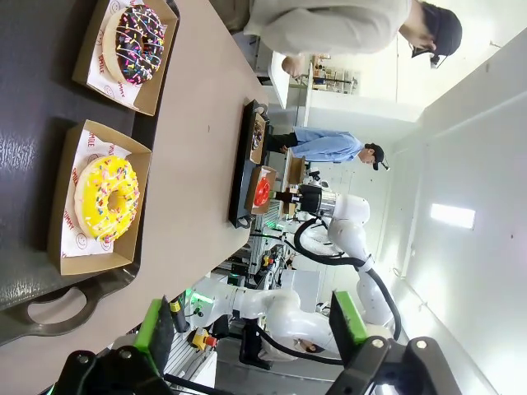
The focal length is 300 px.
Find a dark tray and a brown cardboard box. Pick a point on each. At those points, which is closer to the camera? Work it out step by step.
Dark tray: pixel (240, 217), depth: about 92.7 cm
Brown cardboard box: pixel (74, 265), depth: about 26.5 cm
Compare the depths: 26.5 < 92.7
Closer: brown cardboard box
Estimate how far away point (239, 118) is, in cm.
85.8
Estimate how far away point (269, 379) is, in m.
3.653
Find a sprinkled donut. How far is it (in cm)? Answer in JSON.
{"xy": [132, 39], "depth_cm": 25.6}
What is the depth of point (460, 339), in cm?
218.1
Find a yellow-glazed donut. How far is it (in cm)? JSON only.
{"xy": [110, 174], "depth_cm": 28.3}
